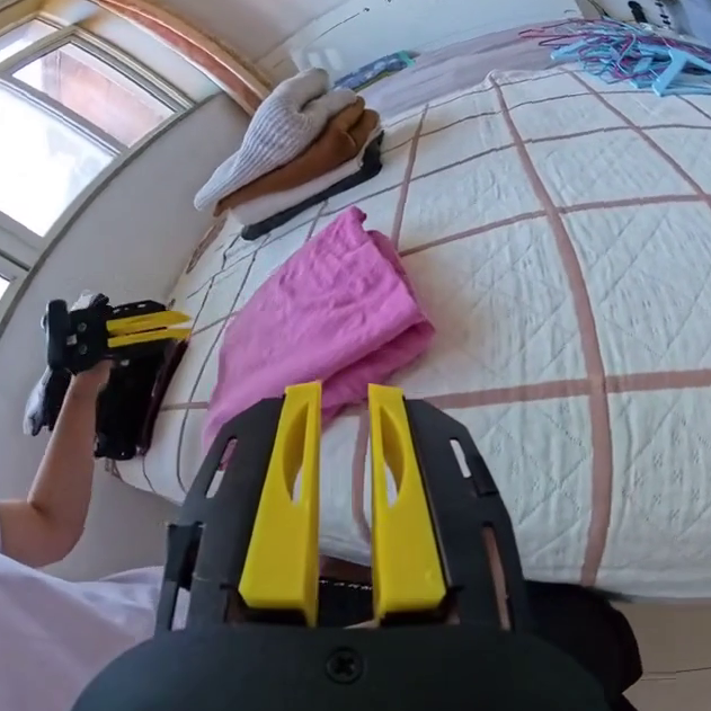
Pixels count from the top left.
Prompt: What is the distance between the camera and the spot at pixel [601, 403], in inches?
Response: 6.5

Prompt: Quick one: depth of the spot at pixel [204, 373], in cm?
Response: 50.4

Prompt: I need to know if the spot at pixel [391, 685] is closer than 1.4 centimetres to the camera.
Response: no

